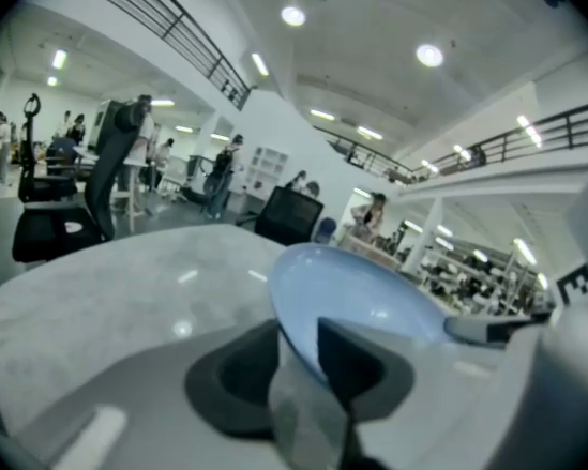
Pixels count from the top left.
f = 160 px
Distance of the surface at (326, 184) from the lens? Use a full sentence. The camera is separated from the surface at (326, 184) by 3.81m.
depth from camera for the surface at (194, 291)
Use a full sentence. From the lens, the surface at (194, 291) is about 0.20m away.
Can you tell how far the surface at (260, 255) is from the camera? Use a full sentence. The distance from the camera to the surface at (260, 255) is 0.42m.
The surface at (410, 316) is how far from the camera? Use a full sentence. The distance from the camera to the surface at (410, 316) is 0.15m.
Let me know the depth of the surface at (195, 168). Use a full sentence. The surface at (195, 168) appears at a camera distance of 2.94m.
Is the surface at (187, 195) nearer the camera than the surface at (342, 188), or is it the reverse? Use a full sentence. Looking at the surface at (187, 195) and the surface at (342, 188), what sits nearer the lens is the surface at (187, 195).
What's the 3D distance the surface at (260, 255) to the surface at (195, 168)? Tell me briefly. Straight-line distance, the surface at (260, 255) to the surface at (195, 168): 3.51m.
